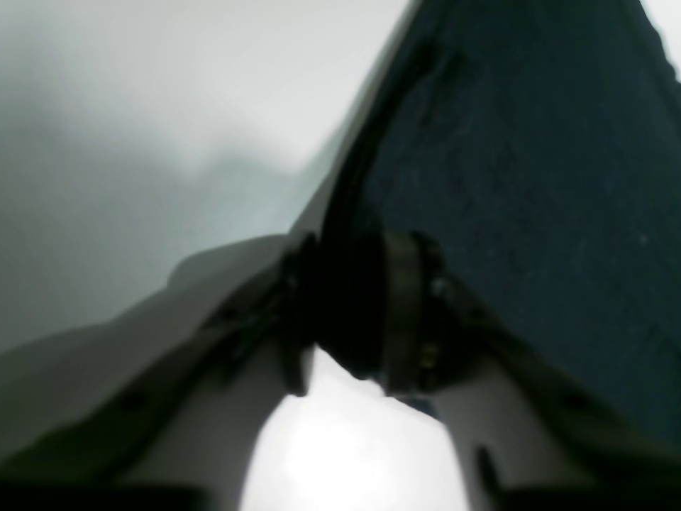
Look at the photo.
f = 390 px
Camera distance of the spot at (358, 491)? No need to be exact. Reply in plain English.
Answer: About 5 in.
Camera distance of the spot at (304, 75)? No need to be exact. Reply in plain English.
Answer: About 5 in.
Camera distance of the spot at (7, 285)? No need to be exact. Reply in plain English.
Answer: About 4 in.
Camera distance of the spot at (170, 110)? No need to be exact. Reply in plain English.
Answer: About 4 in.
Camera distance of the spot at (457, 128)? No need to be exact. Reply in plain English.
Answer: About 6 in.
